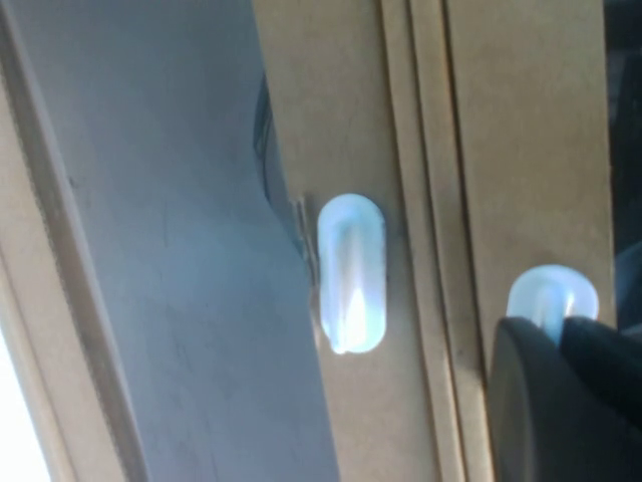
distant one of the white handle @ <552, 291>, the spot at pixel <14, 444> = The spot at pixel <14, 444>
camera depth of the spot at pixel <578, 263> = 5 inches
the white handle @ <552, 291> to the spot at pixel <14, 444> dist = 7 inches
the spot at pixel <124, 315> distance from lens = 7 inches
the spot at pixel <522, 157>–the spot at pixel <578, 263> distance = 1 inch
